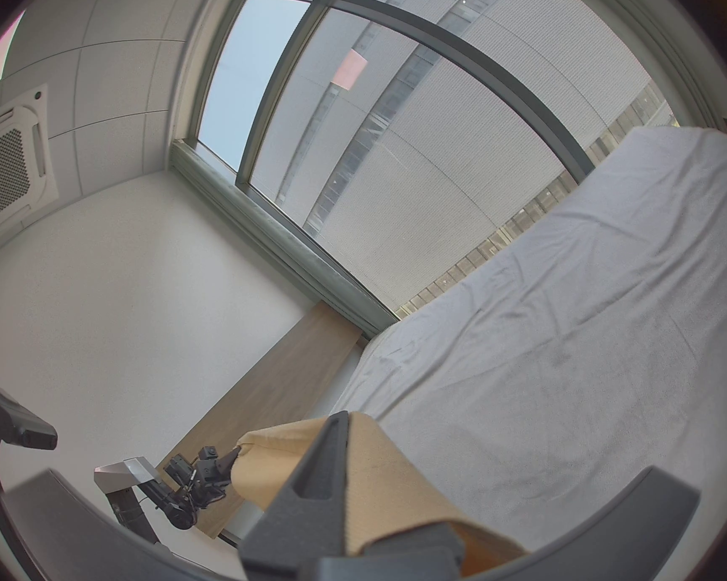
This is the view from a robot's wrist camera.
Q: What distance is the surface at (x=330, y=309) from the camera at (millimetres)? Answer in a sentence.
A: The range from the camera to the surface at (x=330, y=309) is 1566 mm.
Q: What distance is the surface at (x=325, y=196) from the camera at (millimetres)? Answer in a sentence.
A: The range from the camera to the surface at (x=325, y=196) is 1359 mm.
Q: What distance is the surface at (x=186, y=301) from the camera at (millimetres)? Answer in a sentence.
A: The range from the camera to the surface at (x=186, y=301) is 1075 mm.
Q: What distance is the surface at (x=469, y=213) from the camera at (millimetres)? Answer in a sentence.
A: The range from the camera to the surface at (x=469, y=213) is 1066 mm.
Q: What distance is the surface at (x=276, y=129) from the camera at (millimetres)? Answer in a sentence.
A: The range from the camera to the surface at (x=276, y=129) is 1232 mm.
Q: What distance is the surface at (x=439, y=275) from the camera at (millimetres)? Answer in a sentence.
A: The range from the camera to the surface at (x=439, y=275) is 1302 mm.
